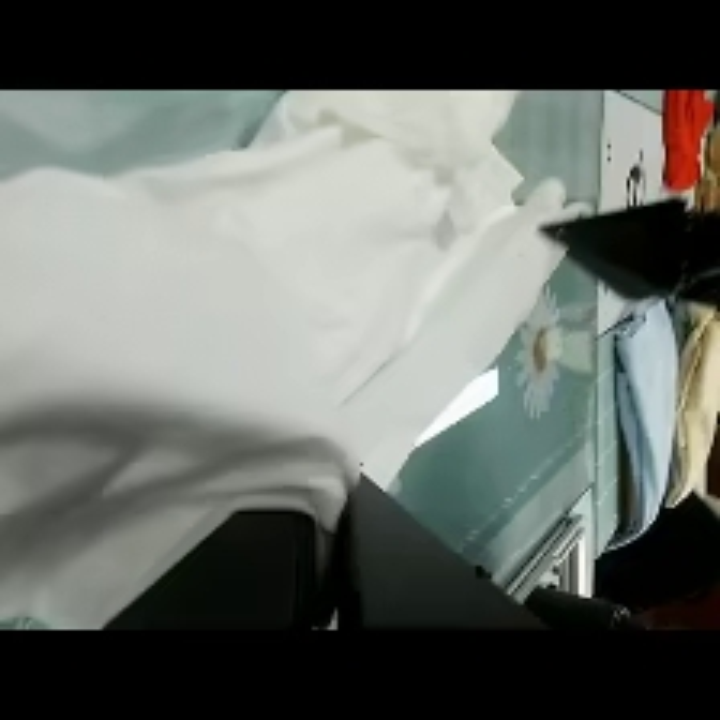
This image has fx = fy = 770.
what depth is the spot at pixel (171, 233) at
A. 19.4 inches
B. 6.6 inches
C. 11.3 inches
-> C
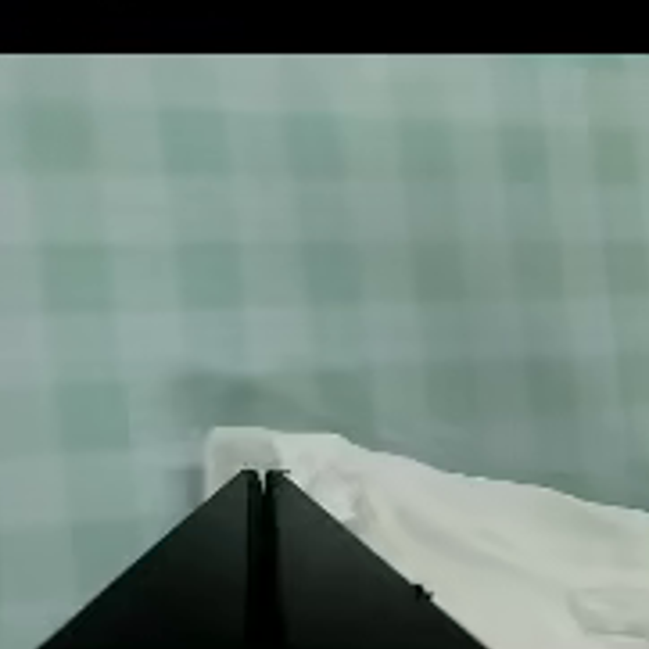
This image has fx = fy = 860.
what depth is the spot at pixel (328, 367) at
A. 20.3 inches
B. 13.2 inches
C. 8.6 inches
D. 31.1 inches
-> A
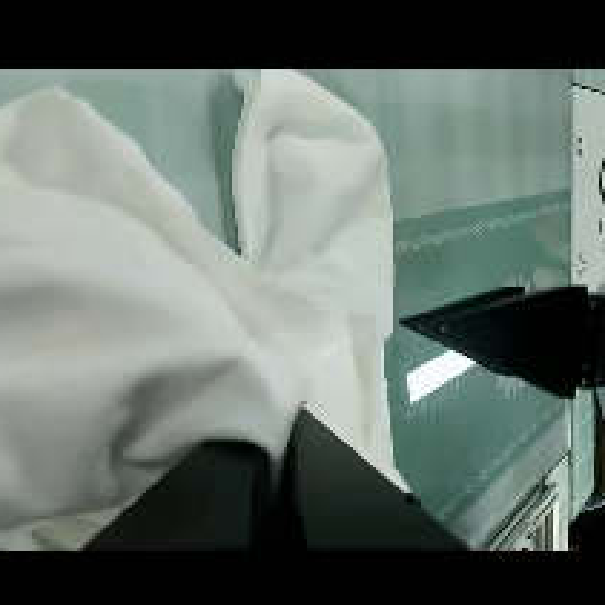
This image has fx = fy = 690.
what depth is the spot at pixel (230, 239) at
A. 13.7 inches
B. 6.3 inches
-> A
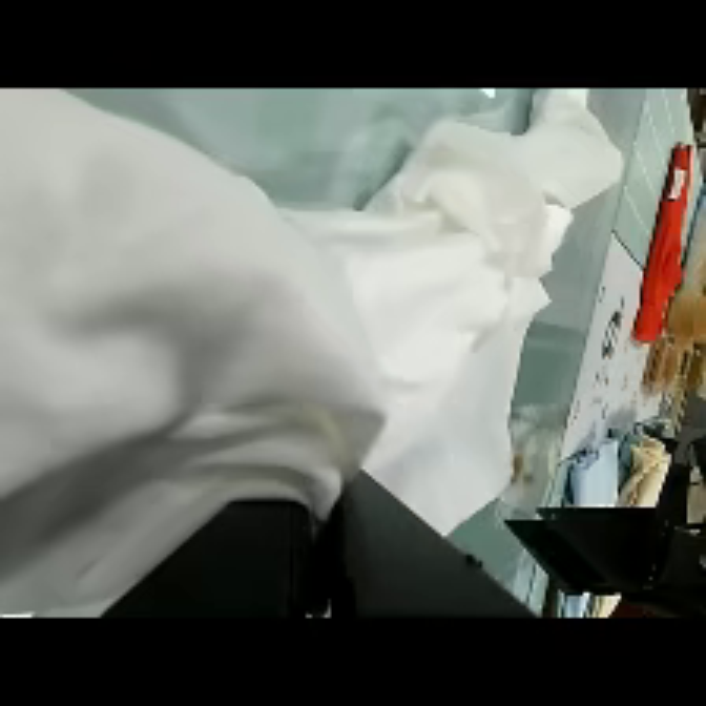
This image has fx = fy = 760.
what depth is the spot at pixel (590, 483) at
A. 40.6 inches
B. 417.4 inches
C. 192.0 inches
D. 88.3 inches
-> A
